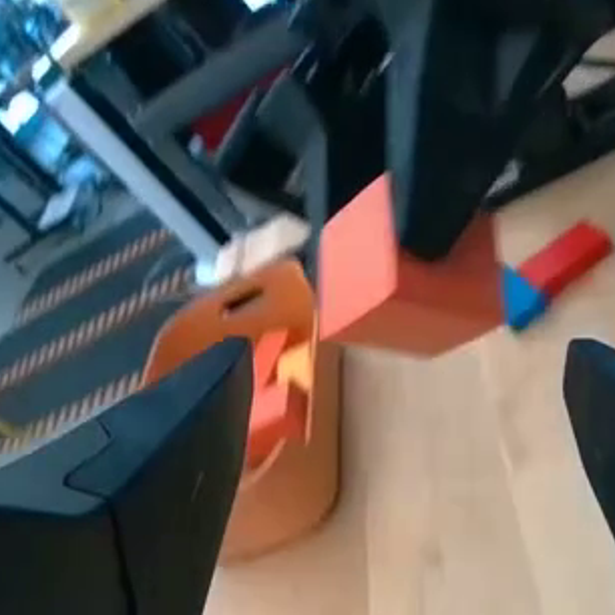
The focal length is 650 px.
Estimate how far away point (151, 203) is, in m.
2.46
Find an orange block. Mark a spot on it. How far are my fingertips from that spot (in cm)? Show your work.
Where the fingertips would meet: at (417, 372), depth ≈ 11.0 cm
Orange block: at (406, 304), depth ≈ 13.3 cm
Ahead = object depth - fingertip depth = 13.3 - 11.0 = 2.3 cm
Right of the fingertips ≈ 0.0 cm
Down from the fingertips ≈ -1.0 cm
Straight-line distance = √(ahead² + right² + down²) = √(2.3² + 0.0² + (-1.0)²) = 2.5 cm
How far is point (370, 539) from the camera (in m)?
0.38
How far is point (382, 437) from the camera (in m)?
0.43
